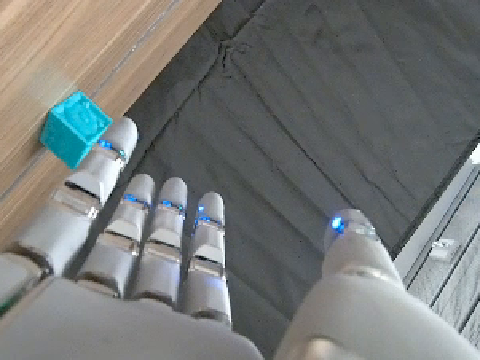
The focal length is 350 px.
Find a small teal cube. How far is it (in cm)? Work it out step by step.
Position in the image: (78, 121)
Endpoints: (52, 150), (93, 103)
Apparent size = sqrt((93 - 52)^2 + (150 - 103)^2) = 62 px
Physical size: about 7.0 cm
Depth = focal length * physical size / apparent size = 350 * 7.0 / 62 = 39.5 cm
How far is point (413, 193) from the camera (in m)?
1.108
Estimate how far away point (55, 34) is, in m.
0.290
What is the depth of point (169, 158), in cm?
86.4
